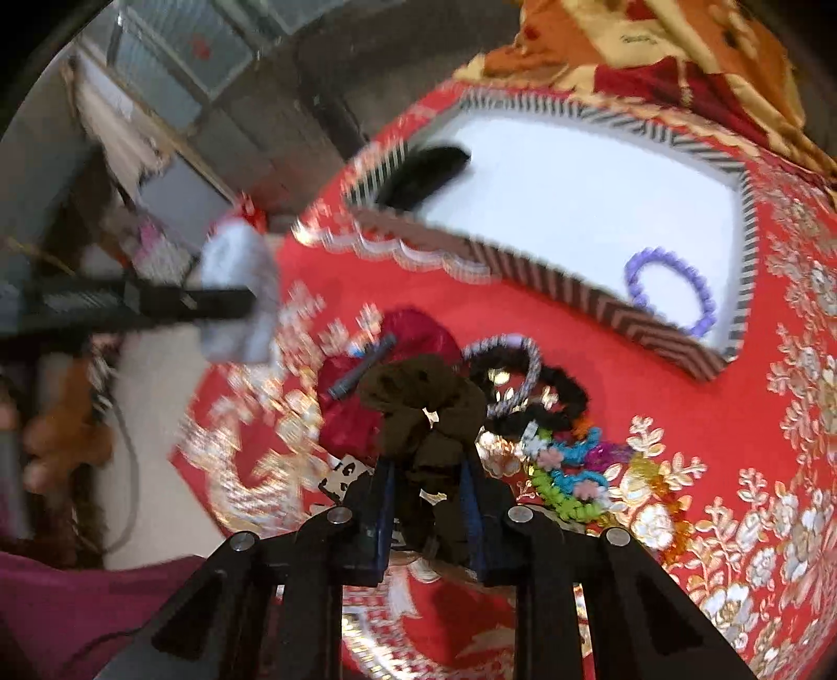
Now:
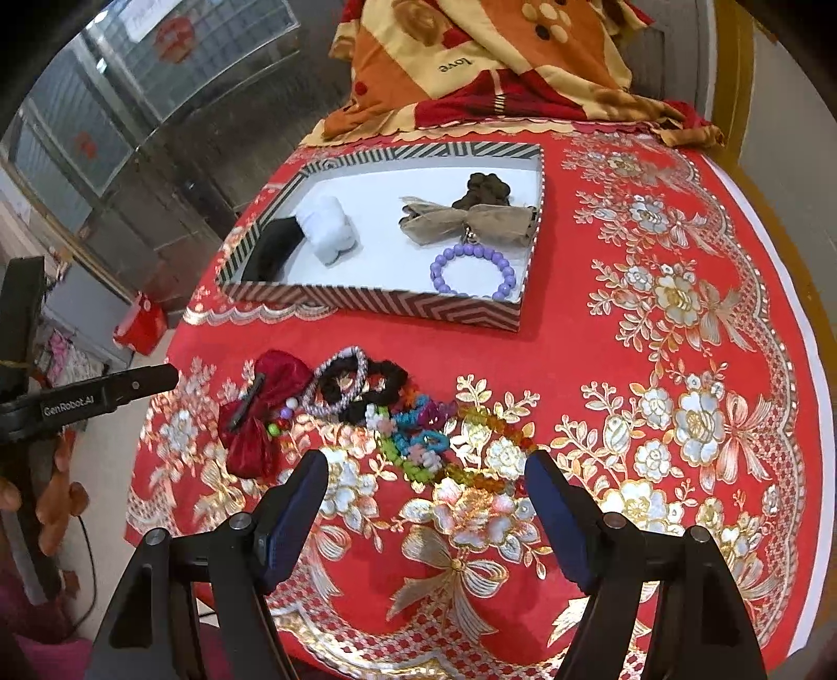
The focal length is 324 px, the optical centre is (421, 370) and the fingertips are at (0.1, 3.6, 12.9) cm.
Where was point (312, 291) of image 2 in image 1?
[478, 247]
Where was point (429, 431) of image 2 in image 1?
[592, 473]
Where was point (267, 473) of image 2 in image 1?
[368, 460]
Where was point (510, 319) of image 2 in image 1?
[709, 369]
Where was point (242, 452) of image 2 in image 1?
[344, 426]
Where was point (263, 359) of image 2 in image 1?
[399, 317]
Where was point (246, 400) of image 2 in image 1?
[364, 363]
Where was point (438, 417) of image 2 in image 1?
[606, 460]
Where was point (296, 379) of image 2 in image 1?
[438, 355]
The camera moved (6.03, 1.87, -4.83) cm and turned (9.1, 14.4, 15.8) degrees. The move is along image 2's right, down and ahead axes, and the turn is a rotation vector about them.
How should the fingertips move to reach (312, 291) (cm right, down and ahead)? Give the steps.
In image 1: (478, 247)
Lens distortion: too large to triangulate
Depth ≈ 25.6 cm
Right of the camera ≈ -9.2 cm
Down from the camera ≈ -6.7 cm
Offset = (right, down, depth) - fingertips = (-9.2, -6.7, 25.6) - (0.1, 3.6, 12.9) = (-9.3, -10.3, 12.7) cm
If I closed now, would that point be between the fingertips? no
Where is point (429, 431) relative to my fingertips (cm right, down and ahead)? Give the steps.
In image 1: (592, 473)
Lens distortion: too large to triangulate
Depth ≈ 20.2 cm
Right of the camera = (x - centre x) * depth / focal length = (429 - 421) * 20.2 / 324 = 0.5 cm
Down from the camera = (y - centre y) * depth / focal length = (431 - 370) * 20.2 / 324 = 3.8 cm
Offset = (right, down, depth) - fingertips = (0.5, 3.8, 20.2) - (0.1, 3.6, 12.9) = (0.4, 0.2, 7.3) cm
If I closed now, would that point be between the fingertips? no
